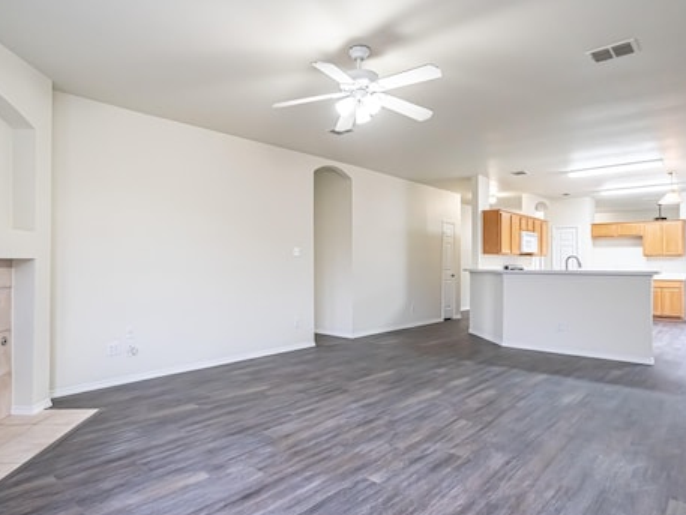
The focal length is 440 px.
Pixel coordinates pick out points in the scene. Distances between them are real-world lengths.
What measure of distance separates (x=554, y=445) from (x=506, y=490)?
0.80 metres

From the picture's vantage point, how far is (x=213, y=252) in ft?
16.1

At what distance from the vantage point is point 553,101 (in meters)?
4.06

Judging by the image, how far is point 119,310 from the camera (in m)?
4.10

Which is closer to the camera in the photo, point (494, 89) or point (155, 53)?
point (155, 53)

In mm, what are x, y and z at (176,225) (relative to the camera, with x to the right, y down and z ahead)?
(-1761, -332, 4548)

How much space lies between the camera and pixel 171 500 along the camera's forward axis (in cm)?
218

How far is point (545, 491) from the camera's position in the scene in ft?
7.85

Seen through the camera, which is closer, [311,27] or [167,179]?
[311,27]

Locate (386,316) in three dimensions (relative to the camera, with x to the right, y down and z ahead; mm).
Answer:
(713, 986, 7509)

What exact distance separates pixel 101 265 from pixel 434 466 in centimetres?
331

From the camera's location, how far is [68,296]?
12.4 ft

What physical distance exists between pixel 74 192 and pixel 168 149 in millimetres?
1046

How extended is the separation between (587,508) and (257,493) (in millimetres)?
1644

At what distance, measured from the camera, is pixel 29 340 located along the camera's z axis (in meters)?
3.27

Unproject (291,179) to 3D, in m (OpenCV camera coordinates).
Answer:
(-0.70, -1.04, 5.86)

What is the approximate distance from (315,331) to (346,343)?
3.34 ft

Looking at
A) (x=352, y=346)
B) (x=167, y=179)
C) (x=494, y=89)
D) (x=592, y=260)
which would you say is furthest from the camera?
(x=592, y=260)

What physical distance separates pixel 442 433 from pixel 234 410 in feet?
5.23

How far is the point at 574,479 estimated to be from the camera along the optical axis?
253 cm

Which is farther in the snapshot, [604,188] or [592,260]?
[592,260]

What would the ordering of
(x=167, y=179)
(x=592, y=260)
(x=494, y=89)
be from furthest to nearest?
1. (x=592, y=260)
2. (x=167, y=179)
3. (x=494, y=89)

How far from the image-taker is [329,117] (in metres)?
4.44
